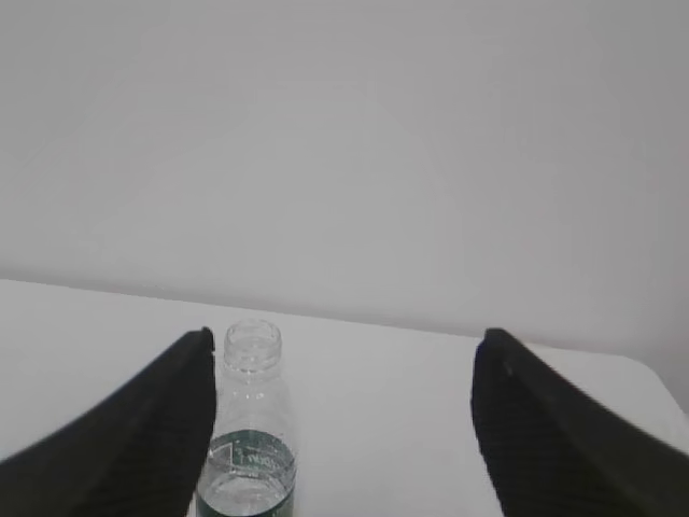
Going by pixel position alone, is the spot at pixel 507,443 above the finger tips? no
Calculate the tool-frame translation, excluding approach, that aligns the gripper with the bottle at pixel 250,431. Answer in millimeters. 47 millimeters left; 136 millimeters down
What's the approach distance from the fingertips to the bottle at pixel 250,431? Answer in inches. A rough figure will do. 5 inches
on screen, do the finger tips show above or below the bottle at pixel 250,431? above
